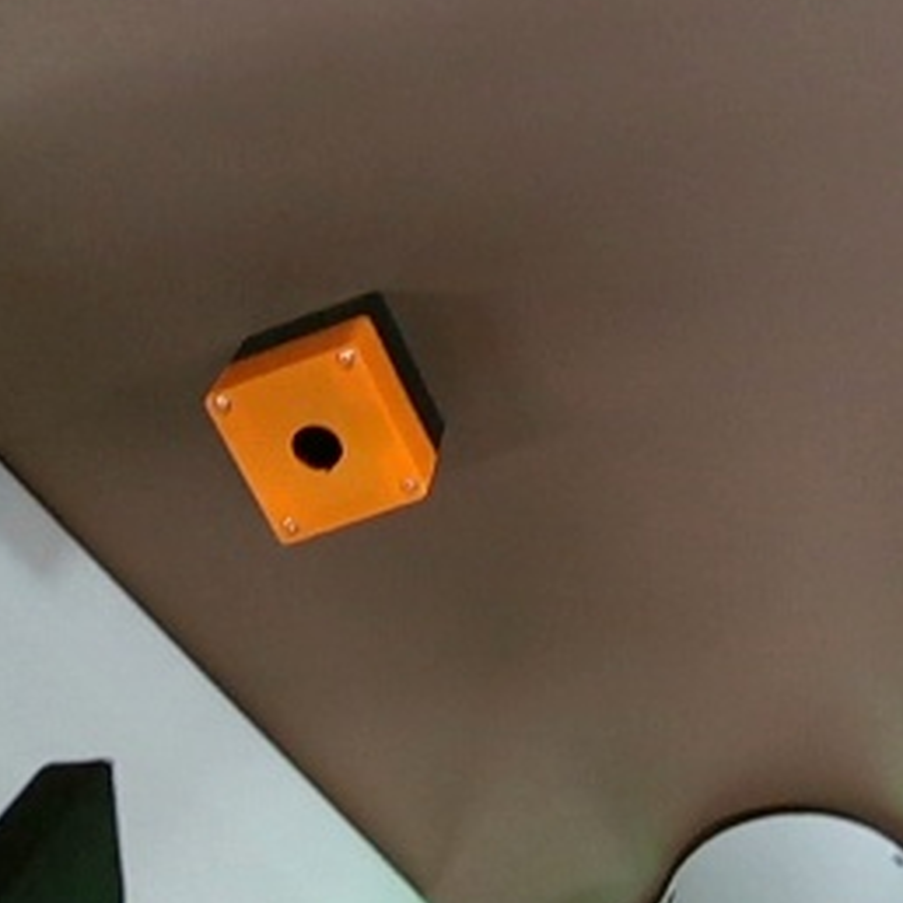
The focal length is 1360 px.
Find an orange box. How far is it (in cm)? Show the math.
Position in the image: (327, 418)
Endpoints: (238, 466), (418, 380)
Apparent size = sqrt((418 - 238)^2 + (466 - 380)^2) = 199 px
True size ≈ 8.6 cm
Depth = focal length * true size / apparent size = 1360 * 8.6 / 199 = 58.8 cm
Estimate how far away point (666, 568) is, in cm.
67.4
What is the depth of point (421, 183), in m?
0.603
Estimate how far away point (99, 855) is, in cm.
14.6
